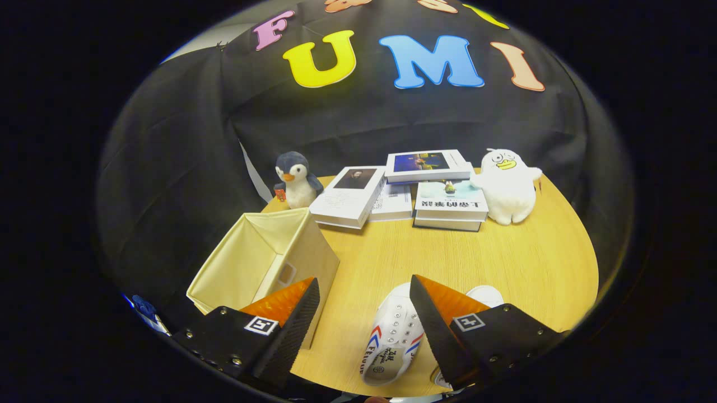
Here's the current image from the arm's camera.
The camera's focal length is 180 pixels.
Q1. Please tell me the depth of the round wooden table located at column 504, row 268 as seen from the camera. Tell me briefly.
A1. 10.7 inches.

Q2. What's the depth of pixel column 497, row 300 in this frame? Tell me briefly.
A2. About 7.7 inches.

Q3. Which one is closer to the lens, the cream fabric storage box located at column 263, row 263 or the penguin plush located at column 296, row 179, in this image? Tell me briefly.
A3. the cream fabric storage box

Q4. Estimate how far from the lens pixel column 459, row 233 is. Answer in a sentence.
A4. The depth is 15.1 inches.

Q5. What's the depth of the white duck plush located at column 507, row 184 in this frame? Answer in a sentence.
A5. I'd say 12.5 inches.

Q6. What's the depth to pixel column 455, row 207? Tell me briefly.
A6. Close to 14.4 inches.

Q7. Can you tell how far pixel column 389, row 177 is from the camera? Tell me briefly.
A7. 19.3 inches, roughly.

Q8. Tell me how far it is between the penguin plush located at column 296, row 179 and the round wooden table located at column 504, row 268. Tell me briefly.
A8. Close to 23.4 inches.

